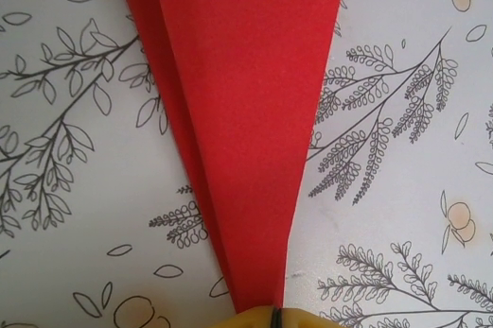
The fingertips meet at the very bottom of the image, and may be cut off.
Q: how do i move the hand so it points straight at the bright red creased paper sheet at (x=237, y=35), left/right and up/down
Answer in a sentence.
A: The gripper is lined up with the bright red creased paper sheet at (x=237, y=35) once it moves 0.010 meters left and 0.067 meters up.
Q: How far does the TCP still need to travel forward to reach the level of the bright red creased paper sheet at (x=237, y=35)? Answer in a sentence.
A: Only counting the approach direction, the bright red creased paper sheet at (x=237, y=35) is forward of the fingertip plane by 0.029 meters.
